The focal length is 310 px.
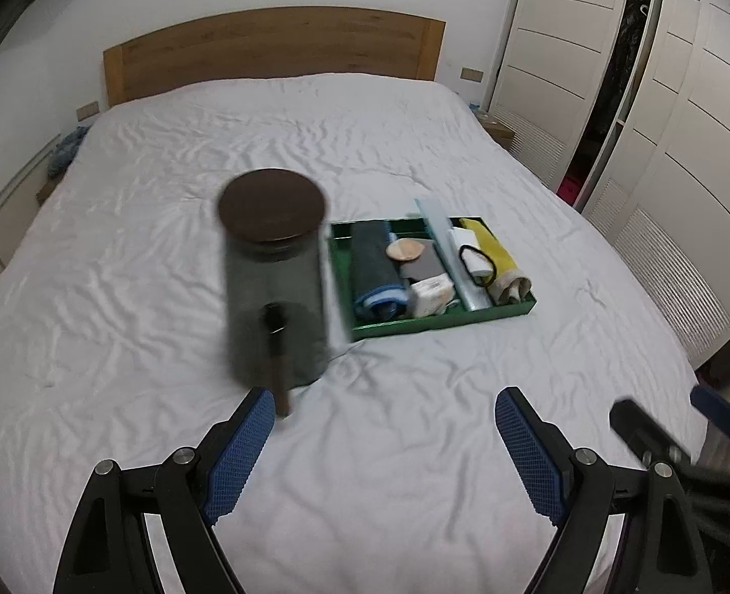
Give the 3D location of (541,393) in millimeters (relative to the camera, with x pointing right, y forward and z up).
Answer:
(244, 366, -132)

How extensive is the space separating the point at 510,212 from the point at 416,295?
429mm

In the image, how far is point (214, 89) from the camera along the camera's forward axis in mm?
953

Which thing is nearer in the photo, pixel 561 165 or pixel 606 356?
pixel 606 356

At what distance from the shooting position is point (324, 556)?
9.05 inches

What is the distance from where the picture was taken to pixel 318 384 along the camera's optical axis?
14.39 inches

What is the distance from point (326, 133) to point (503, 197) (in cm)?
54.0

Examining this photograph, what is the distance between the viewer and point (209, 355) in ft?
1.20

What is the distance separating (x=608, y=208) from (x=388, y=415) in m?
1.55

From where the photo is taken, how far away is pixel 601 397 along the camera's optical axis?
36.4 centimetres

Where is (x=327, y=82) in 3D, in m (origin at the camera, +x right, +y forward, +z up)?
(-0.165, 1.064, 0.887)

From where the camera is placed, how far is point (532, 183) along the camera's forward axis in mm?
789

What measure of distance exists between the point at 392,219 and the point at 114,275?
20.04 inches

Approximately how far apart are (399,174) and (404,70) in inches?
46.34

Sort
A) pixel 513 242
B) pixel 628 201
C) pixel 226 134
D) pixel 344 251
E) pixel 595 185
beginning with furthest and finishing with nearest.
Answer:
1. pixel 595 185
2. pixel 628 201
3. pixel 226 134
4. pixel 513 242
5. pixel 344 251

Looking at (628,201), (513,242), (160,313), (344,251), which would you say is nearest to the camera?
(160,313)

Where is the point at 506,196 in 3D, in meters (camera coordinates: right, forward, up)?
(0.362, 0.717, 0.264)

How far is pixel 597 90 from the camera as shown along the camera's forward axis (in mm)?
934

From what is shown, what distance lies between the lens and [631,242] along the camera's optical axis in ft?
3.50

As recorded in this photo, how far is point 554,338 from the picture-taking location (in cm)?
43.0

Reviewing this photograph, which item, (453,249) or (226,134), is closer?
(453,249)

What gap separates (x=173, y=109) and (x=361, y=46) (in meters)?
0.97

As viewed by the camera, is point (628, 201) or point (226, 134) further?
point (628, 201)
